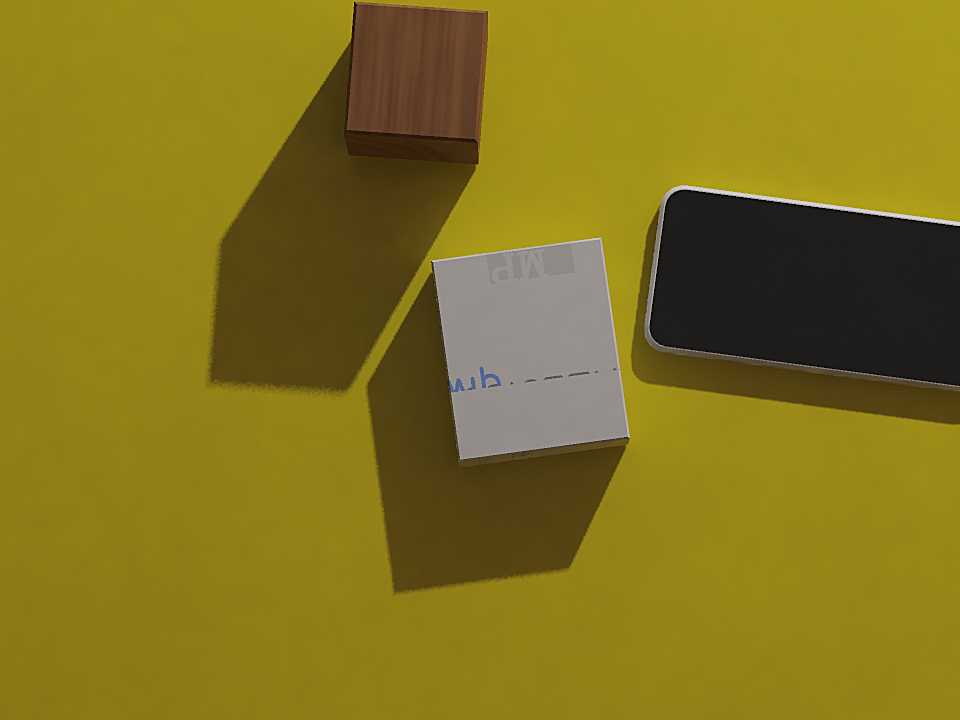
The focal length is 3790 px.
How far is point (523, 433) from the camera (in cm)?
155.6
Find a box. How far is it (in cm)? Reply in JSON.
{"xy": [530, 352], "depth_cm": 156.0}
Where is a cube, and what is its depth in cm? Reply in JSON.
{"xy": [416, 82], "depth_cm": 154.6}
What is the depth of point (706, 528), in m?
1.580
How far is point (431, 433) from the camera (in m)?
1.585
